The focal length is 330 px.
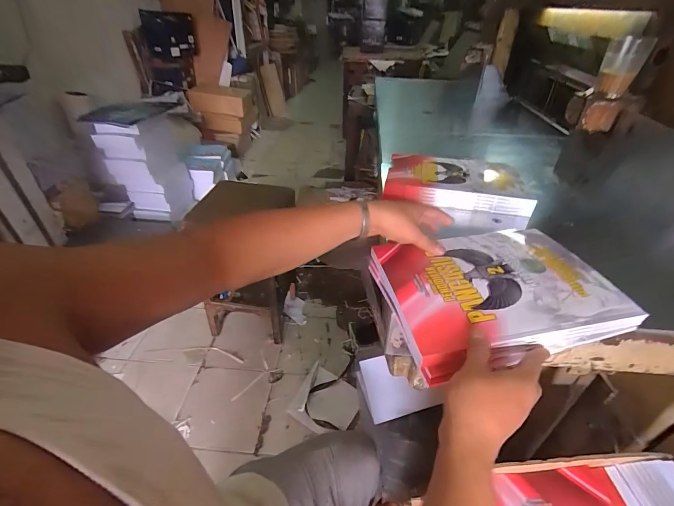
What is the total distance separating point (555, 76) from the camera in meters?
1.047

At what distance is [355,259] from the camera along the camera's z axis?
170.9 centimetres

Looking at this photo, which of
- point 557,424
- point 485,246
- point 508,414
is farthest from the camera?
point 557,424

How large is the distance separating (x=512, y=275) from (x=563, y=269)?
0.072m

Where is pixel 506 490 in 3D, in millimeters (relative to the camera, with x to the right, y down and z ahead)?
(244, 342, 482)

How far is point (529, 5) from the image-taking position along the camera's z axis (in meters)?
1.024

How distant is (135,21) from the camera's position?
2057mm

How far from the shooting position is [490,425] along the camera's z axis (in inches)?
11.26

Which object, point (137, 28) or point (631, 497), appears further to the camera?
point (137, 28)

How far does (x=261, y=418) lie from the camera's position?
1.150 metres

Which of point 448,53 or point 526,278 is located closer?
point 526,278

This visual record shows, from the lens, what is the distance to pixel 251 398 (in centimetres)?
119.5

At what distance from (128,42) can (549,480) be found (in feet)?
9.197

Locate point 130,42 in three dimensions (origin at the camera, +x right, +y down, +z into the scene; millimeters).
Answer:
(-1292, -1318, 2093)

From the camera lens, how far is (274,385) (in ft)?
4.064

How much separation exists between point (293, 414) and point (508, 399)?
963 millimetres

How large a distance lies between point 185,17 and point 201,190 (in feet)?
3.889

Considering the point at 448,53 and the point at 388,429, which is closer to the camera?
the point at 388,429

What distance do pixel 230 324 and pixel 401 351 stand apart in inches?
42.22

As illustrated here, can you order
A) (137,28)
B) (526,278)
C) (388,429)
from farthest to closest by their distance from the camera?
(137,28) → (388,429) → (526,278)

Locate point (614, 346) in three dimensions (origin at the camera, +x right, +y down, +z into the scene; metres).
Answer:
(0.373, 0.126, 0.450)

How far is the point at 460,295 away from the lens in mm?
438

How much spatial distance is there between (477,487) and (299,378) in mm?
1067
